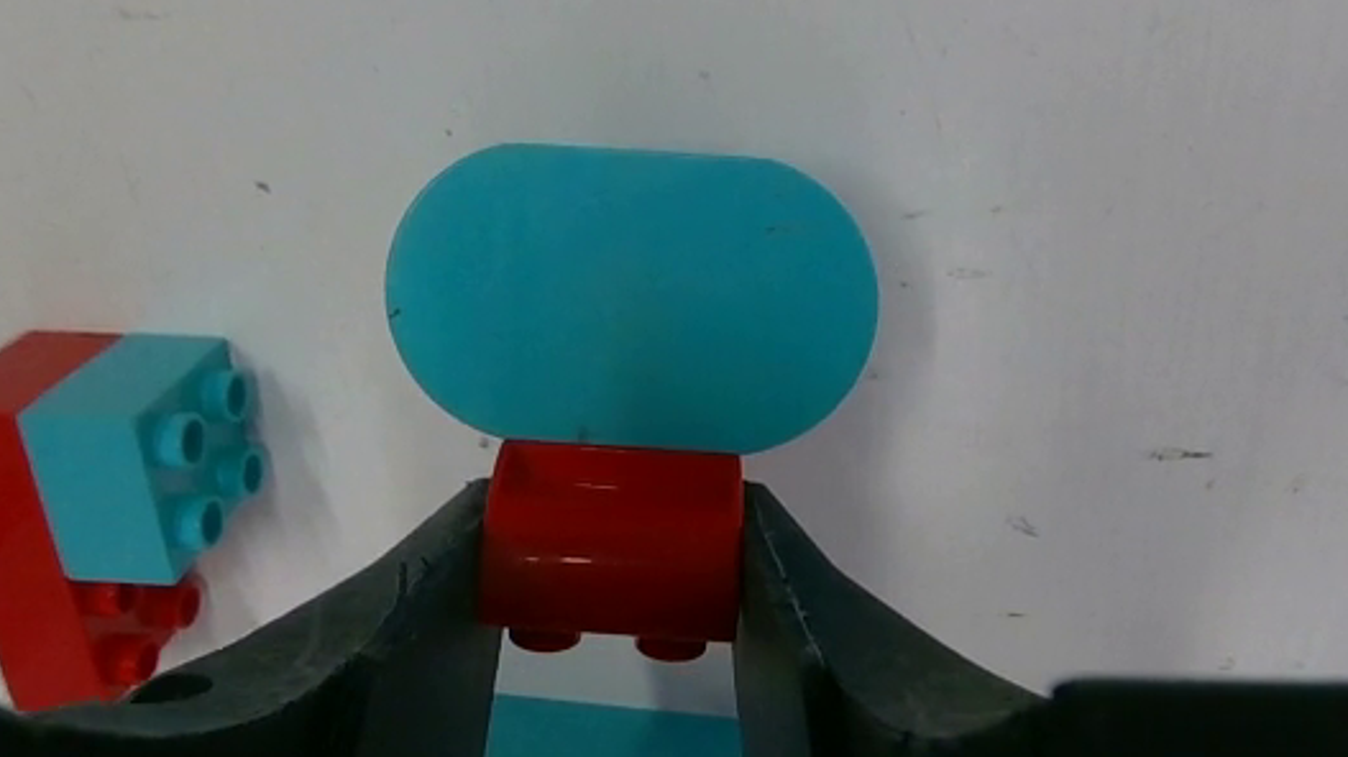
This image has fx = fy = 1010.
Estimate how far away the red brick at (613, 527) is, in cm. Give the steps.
Physical size ~ 2.4 cm
Opposite edges: (606, 632), (619, 448)
Size in pixels = sqrt((619 - 606)**2 + (632 - 448)**2) = 184 px
Distance = focal length * physical size / size in pixels = 1010 * 2.4 / 184 = 13.2 cm
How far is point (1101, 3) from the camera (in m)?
0.143
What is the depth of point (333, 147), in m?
0.162
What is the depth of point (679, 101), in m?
0.154
